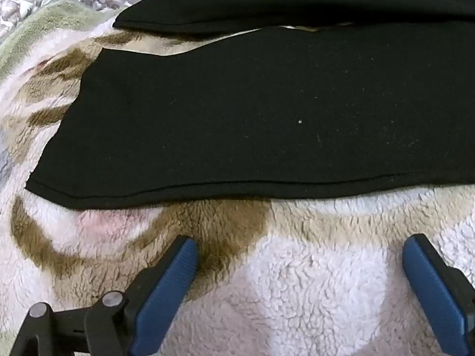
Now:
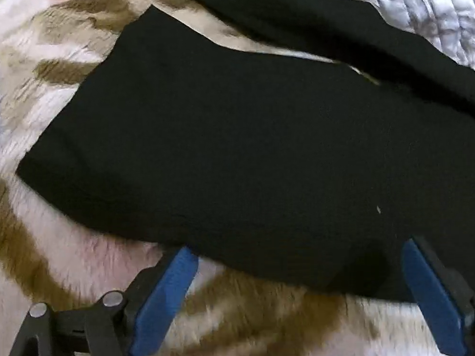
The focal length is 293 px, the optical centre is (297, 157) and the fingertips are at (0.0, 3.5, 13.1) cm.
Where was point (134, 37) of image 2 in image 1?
[93, 74]
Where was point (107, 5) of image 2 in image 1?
[70, 62]
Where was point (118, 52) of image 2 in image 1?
[85, 89]
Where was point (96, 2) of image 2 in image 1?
[61, 62]
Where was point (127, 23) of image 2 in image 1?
[86, 67]
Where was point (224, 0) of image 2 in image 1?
[162, 20]
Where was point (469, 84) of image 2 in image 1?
out of view
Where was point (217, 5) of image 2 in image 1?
[158, 26]
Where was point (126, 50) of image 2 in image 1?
[90, 86]
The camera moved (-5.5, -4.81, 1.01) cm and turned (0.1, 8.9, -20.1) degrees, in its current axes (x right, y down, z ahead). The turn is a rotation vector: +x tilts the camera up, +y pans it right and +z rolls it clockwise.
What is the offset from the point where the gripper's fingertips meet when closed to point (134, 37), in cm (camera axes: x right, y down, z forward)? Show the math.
Match in image 1: (93, 74)
Lens distortion: too large to triangulate
Depth by eye ≈ 15.5 cm
Right of the camera ≈ -10.4 cm
Down from the camera ≈ -7.7 cm
From the fingertips = (right, down, depth) - fingertips = (-10.4, -7.7, 15.5) - (0.0, 3.5, 13.1) = (-10.4, -11.2, 2.4) cm
Is that point where the fingertips would close? no
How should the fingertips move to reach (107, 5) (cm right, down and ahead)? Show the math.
Match in image 1: (70, 62)
Lens distortion: too large to triangulate
Depth by eye ≈ 15.1 cm
Right of the camera ≈ -13.2 cm
Down from the camera ≈ -10.5 cm
From the fingertips = (right, down, depth) - fingertips = (-13.2, -10.5, 15.1) - (0.0, 3.5, 13.1) = (-13.2, -14.0, 2.0) cm
Is that point where the fingertips would close? no
